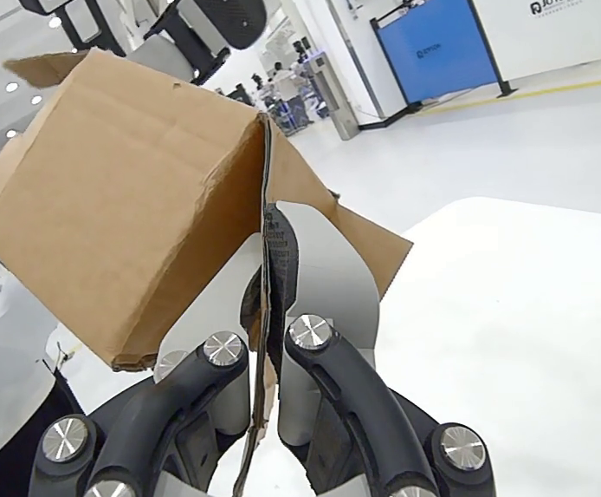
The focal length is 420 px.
Quick one: depth of the cardboard at x=129, y=198? (Unit: millimeters) Number only.
120
How far does the spot at pixel x=415, y=125 lie from the point of view of this shot? (Unit: millimeters) Number only.
4184
Out of the spot at pixel x=37, y=261 and the spot at pixel x=341, y=117, which one is the farther away?
spot at pixel x=341, y=117
